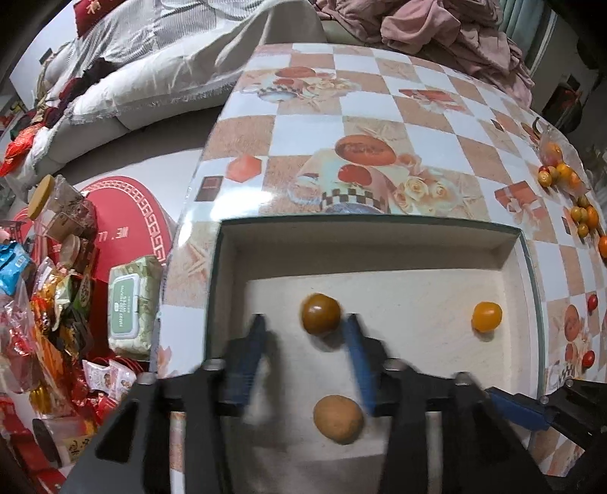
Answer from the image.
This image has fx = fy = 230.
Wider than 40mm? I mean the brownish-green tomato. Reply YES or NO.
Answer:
NO.
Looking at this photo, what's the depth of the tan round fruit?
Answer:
Roughly 93mm.
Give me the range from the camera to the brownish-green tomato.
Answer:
Roughly 112mm.
